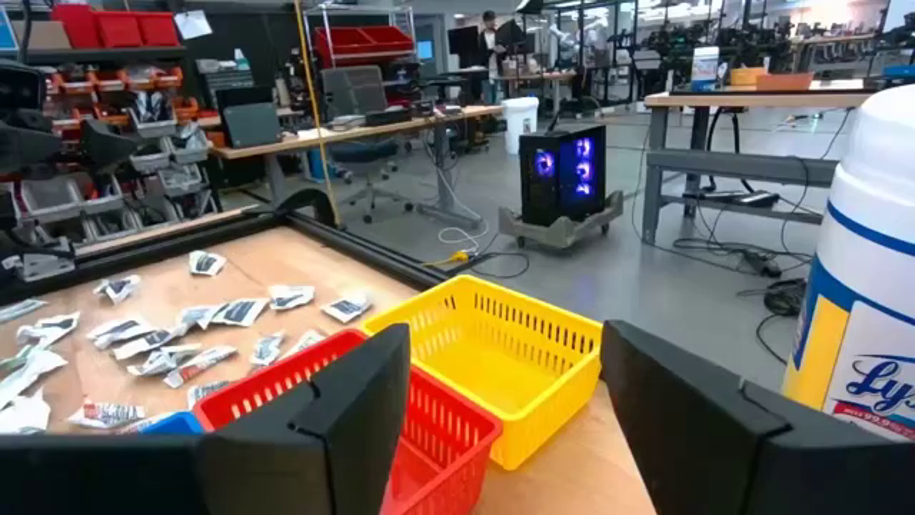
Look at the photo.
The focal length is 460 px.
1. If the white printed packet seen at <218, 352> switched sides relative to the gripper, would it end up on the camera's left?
no
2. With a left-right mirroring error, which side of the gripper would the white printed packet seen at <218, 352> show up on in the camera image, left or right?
right
